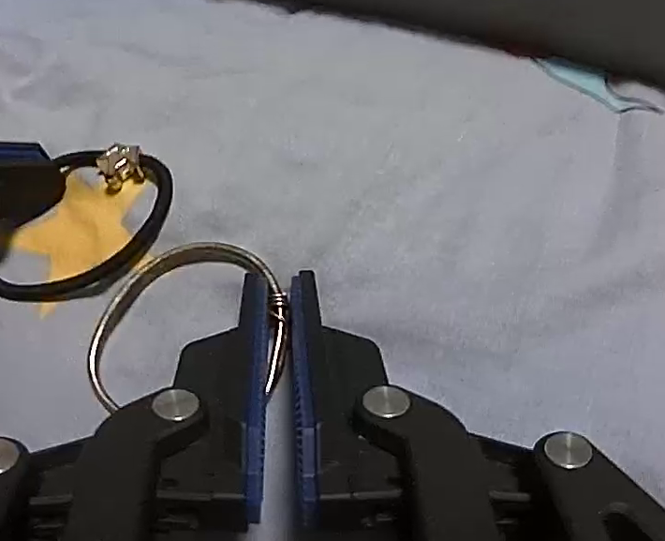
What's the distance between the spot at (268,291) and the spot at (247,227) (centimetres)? about 2.1 cm
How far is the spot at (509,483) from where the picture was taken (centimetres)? about 7.2 cm
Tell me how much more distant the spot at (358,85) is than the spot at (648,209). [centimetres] about 3.5 cm
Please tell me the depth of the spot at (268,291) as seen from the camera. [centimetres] about 12.5 cm
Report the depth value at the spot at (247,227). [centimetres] about 13.8 cm
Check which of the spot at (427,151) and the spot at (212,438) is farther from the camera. the spot at (427,151)
